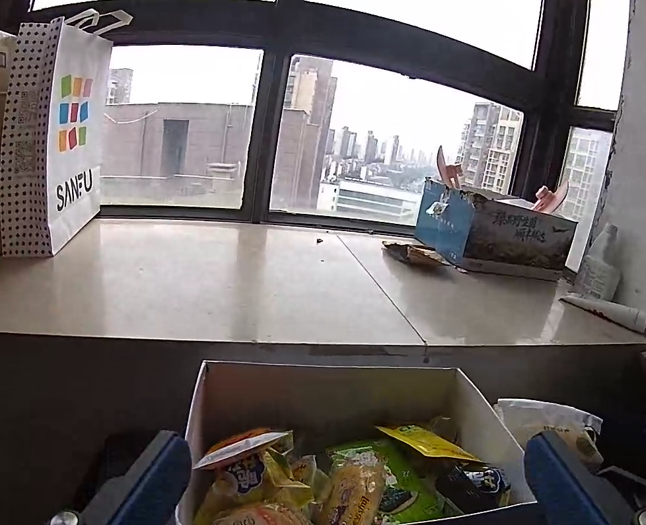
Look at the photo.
I'd like the distance from the camera to the spot at (x=259, y=355).
a) 42.5 centimeters b) 24.6 centimeters c) 73.5 centimeters d) 14.2 centimeters
=> a
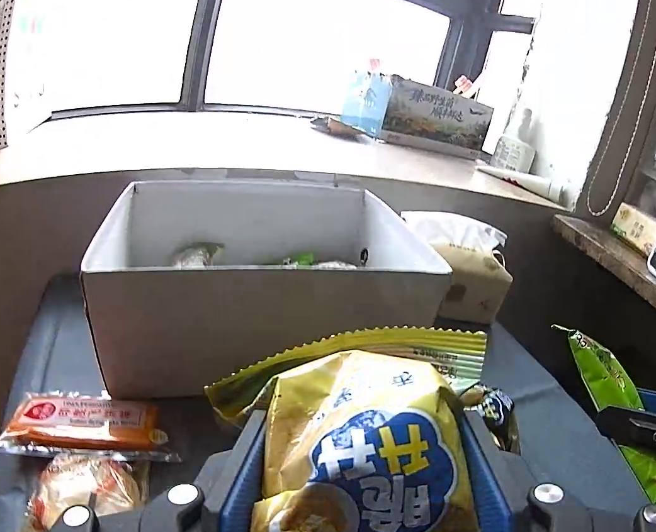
I'd like the distance from the camera to the spot at (x=625, y=401).
a) 9.3 centimeters b) 17.3 centimeters c) 32.3 centimeters d) 60.1 centimeters
=> b
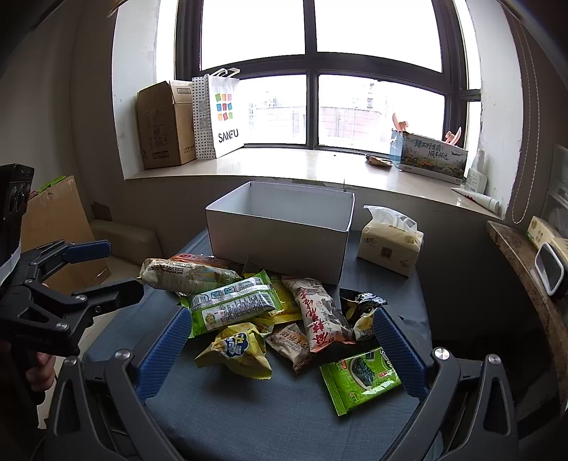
I'd like the distance from the camera to the spot at (x=337, y=201).
a) 32.7 centimeters b) 53.3 centimeters
=> b
